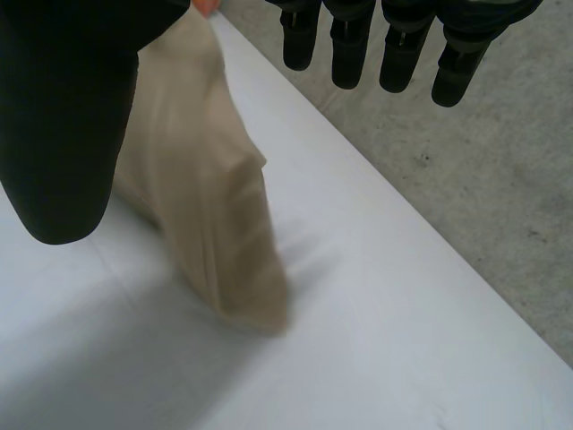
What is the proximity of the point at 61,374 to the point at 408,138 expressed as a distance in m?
0.604

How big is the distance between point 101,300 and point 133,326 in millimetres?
23

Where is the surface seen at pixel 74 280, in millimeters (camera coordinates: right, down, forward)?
(-114, 38, 191)

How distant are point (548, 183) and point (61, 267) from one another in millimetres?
631

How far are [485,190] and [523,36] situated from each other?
0.232 meters

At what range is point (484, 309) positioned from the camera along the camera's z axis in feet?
1.674

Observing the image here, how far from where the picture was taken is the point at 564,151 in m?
0.514

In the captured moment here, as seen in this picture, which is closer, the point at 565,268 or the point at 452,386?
the point at 452,386

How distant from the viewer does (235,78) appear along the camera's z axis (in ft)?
1.841

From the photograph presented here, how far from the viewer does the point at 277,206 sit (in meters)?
0.371

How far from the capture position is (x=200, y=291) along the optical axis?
0.742 ft

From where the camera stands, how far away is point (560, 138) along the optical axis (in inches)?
20.23

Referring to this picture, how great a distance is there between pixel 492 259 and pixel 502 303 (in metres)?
0.073

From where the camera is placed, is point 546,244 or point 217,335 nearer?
point 217,335

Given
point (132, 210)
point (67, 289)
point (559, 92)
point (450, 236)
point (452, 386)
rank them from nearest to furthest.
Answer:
point (67, 289) < point (132, 210) < point (452, 386) < point (559, 92) < point (450, 236)

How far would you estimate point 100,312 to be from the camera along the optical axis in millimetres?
188

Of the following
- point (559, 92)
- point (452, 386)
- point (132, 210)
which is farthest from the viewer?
point (559, 92)

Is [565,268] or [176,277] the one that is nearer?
[176,277]

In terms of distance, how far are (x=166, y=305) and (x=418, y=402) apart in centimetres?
21.7

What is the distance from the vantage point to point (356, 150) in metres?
0.673

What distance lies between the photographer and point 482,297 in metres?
0.539

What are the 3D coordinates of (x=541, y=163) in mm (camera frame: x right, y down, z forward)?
(393, -74, 532)

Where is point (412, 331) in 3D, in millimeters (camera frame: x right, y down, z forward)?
(129, 119, 351)
